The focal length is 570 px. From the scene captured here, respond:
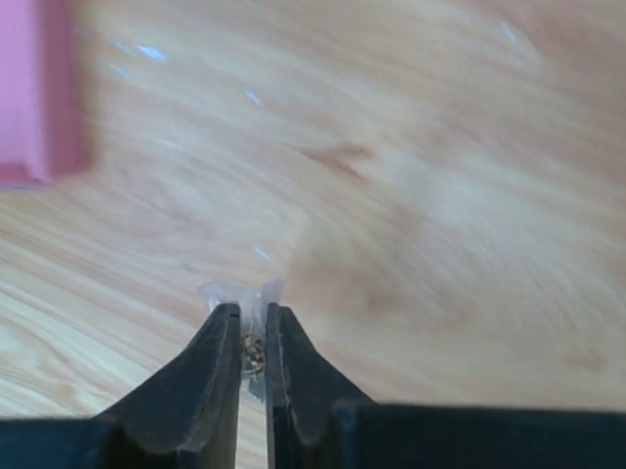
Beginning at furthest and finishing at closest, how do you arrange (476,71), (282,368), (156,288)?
(156,288) → (476,71) → (282,368)

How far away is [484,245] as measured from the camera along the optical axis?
0.199 m

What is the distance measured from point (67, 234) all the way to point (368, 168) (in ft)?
0.377

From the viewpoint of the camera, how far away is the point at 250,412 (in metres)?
0.218

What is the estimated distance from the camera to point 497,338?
205 mm

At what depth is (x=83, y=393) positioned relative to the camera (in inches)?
8.74

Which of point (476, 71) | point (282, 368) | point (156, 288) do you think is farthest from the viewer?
point (156, 288)

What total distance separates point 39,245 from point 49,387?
60 mm

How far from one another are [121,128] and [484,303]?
0.141 m

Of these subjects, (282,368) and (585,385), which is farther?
(585,385)

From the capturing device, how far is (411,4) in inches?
7.29

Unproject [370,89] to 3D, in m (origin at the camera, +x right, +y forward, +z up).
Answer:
(0.018, 0.191, 0.047)

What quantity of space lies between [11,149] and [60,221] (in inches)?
1.26

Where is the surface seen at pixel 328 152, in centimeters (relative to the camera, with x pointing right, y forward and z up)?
(0.5, 19.6, 2.8)

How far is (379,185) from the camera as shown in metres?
0.197

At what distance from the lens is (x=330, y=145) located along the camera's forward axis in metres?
0.196

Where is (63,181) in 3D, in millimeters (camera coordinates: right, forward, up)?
(-93, 205, 20)

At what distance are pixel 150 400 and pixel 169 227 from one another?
0.424 ft

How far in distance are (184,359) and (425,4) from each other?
0.139 metres

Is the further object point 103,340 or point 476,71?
point 103,340

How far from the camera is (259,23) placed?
189 millimetres

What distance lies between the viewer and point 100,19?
0.192m

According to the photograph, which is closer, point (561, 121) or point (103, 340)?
point (561, 121)
